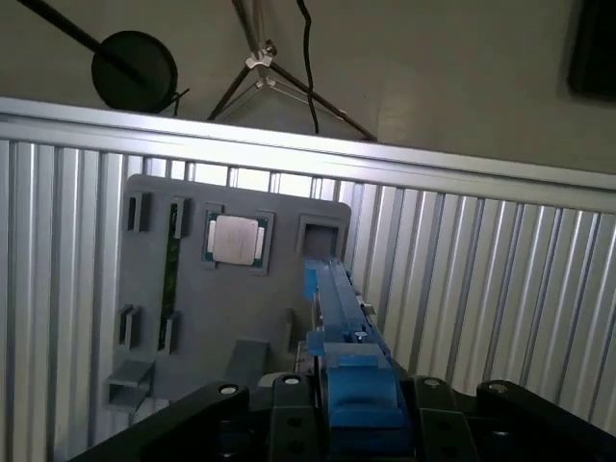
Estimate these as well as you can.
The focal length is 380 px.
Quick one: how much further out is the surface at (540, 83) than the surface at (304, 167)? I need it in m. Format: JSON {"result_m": 0.793}
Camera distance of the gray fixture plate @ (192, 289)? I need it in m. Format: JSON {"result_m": 0.356}
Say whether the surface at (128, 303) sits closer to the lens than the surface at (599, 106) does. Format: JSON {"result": true}
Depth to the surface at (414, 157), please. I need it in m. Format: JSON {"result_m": 0.361}
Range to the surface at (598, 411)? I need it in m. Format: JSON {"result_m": 0.397}
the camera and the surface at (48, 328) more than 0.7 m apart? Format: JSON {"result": false}
